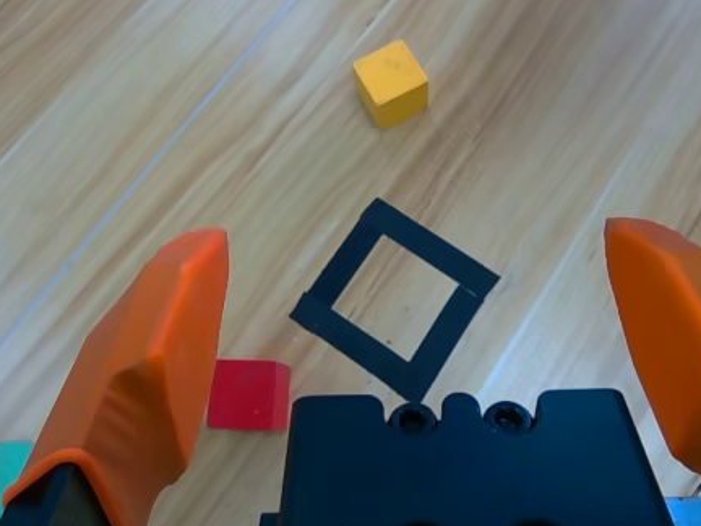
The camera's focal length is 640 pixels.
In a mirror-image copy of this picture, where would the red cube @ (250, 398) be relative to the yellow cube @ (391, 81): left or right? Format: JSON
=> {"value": "right"}
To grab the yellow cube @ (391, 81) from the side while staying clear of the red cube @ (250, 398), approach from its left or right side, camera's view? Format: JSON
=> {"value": "right"}
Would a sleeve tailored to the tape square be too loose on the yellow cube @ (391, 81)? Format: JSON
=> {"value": "yes"}
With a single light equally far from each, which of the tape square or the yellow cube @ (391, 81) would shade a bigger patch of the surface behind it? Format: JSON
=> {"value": "the tape square"}
